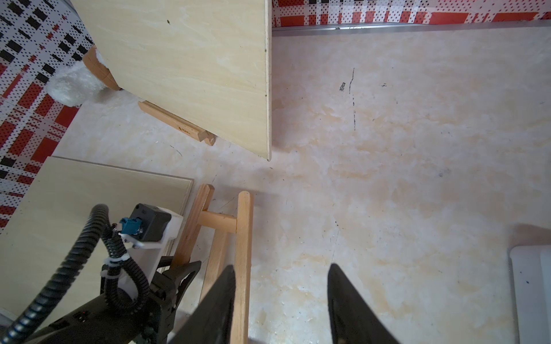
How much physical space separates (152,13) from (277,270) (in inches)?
15.70

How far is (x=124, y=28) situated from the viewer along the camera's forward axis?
32.0 centimetres

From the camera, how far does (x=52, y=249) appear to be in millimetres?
407

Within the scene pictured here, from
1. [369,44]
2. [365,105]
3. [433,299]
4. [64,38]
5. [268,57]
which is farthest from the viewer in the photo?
[64,38]

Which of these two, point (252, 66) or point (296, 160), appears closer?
point (252, 66)

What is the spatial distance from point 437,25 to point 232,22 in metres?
0.498

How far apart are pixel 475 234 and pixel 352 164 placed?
193mm

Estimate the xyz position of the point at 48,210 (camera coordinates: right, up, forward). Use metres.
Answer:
(-0.529, -0.089, 0.444)

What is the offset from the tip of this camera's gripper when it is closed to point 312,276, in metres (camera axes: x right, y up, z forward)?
(0.055, -0.106, 0.207)

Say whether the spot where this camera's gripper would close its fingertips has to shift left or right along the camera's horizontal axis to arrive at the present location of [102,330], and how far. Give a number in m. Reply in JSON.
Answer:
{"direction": "left", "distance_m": 0.156}

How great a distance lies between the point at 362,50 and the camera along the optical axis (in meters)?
0.435

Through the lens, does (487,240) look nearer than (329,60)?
Yes

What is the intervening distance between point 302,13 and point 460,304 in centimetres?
63.3

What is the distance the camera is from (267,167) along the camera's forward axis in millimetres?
381

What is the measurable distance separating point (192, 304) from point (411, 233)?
0.367m

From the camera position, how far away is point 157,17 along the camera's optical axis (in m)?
0.267

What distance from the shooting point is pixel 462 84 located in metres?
0.361

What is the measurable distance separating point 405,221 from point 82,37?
1.000 metres

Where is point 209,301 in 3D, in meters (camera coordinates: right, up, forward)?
(-0.026, -0.046, 0.072)

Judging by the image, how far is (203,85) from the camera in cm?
30.0

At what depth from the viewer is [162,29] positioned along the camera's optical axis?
0.906 ft

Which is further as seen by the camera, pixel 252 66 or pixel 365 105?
pixel 365 105

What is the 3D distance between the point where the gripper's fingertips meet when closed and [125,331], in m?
0.199

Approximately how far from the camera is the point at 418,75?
38.6 centimetres

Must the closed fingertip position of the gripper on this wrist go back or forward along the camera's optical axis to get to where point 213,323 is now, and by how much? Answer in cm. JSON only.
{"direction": "back", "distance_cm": 2.6}

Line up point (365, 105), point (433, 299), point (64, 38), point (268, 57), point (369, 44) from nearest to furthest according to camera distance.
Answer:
point (268, 57), point (433, 299), point (365, 105), point (369, 44), point (64, 38)

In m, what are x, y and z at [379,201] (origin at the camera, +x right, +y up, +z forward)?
(0.169, -0.051, 0.319)
